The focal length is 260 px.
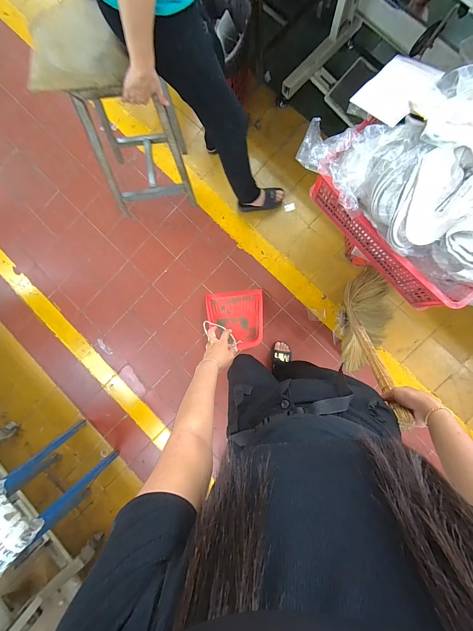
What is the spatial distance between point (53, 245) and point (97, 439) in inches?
44.12

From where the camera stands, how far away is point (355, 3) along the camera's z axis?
3.620ft

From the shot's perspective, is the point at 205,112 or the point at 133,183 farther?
the point at 133,183

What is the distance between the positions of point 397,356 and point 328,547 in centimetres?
131.2

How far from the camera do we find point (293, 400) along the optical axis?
45.5 centimetres

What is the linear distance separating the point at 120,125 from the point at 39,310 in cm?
110.5

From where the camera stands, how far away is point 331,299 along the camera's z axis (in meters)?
1.326

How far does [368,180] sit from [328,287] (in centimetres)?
69.9

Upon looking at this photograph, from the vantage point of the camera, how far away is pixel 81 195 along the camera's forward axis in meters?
1.460

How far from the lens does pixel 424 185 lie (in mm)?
626

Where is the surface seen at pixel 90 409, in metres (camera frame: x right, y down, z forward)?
(-0.806, 0.522, 1.426)

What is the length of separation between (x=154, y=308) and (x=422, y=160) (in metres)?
1.240

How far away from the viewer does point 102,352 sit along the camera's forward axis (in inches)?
56.28

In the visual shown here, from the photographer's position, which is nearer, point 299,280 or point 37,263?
point 299,280

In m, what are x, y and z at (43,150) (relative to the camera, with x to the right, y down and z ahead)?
(-1.140, -0.973, 1.520)

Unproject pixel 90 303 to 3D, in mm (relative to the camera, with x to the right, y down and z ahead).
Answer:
(-817, -69, 1443)

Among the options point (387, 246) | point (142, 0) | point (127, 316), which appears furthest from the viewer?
point (127, 316)

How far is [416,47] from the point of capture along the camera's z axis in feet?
2.539

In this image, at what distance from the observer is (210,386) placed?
491mm

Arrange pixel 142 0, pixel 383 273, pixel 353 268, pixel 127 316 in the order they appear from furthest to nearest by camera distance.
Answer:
pixel 127 316
pixel 353 268
pixel 383 273
pixel 142 0

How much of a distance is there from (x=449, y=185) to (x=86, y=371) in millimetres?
1699

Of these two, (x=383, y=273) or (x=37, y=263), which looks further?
(x=37, y=263)

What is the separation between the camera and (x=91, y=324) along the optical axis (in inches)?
56.36
